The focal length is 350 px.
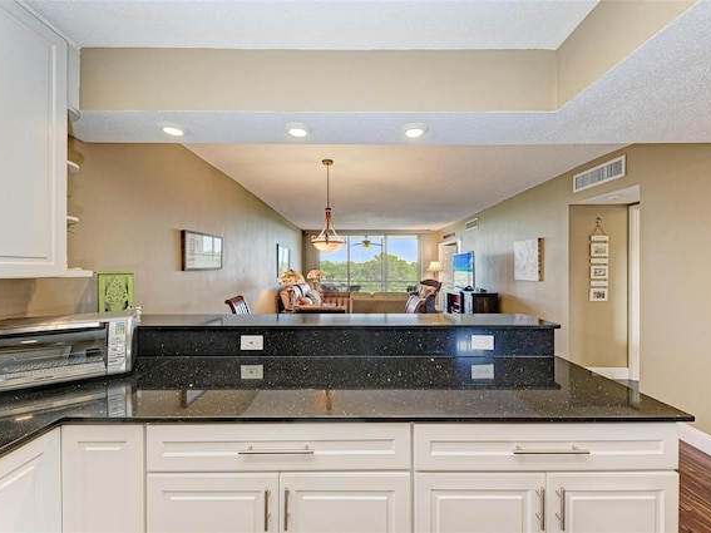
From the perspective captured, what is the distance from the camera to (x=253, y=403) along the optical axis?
1.39m

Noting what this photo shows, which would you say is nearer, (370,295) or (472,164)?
(472,164)

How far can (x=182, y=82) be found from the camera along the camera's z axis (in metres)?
1.71

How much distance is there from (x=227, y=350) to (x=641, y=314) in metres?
3.47

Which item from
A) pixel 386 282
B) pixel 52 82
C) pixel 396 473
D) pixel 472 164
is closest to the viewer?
pixel 396 473

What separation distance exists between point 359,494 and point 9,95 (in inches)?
76.0

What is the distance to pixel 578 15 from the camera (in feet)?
4.71

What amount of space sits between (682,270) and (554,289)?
1652 millimetres

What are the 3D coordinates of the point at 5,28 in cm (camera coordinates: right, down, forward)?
(-127, -87, 133)

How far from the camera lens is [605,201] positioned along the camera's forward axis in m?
3.86

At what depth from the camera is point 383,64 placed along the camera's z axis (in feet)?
5.50

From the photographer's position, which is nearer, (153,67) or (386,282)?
(153,67)

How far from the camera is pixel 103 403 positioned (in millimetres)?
1397

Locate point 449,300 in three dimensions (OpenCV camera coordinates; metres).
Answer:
(1.98, 0.71, 7.38)

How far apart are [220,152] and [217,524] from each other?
307 cm

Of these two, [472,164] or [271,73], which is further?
[472,164]

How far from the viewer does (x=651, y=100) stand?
157cm

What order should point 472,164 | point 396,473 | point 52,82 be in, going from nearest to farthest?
point 396,473
point 52,82
point 472,164

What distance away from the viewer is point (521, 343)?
194 centimetres

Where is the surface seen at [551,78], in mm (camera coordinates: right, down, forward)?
(931, -894, 1662)

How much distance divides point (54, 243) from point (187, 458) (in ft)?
3.38

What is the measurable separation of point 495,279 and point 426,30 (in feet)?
17.6

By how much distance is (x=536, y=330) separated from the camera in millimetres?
1942
